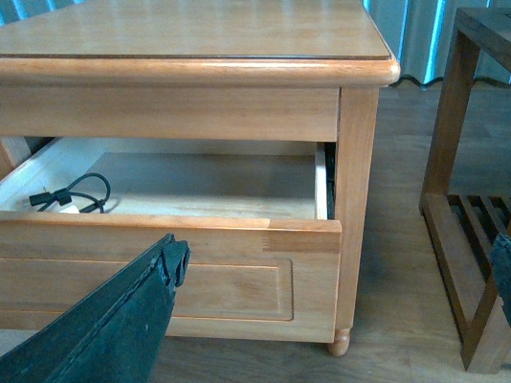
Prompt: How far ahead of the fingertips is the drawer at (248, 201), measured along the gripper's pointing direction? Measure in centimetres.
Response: The drawer at (248, 201) is 31.7 centimetres ahead.

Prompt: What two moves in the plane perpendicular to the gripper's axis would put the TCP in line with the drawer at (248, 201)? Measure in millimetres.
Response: Shift 70 millimetres to the left and 222 millimetres down.

